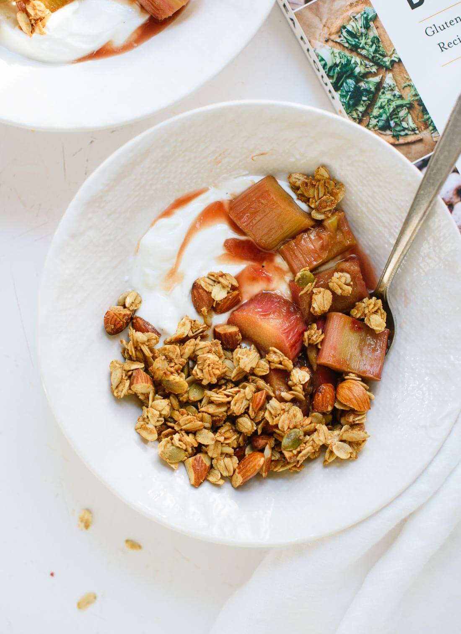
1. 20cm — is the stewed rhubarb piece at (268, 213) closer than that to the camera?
no
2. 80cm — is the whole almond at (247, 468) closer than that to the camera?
yes
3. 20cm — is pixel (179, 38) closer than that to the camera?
no
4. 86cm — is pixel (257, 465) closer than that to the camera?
yes
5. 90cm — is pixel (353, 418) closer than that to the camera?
yes
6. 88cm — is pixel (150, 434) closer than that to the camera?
yes
